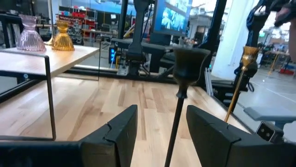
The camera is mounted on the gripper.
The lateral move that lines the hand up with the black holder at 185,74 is 0.02 m to the right.
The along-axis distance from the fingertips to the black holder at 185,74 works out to 0.03 m.
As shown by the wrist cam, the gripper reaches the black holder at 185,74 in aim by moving up.
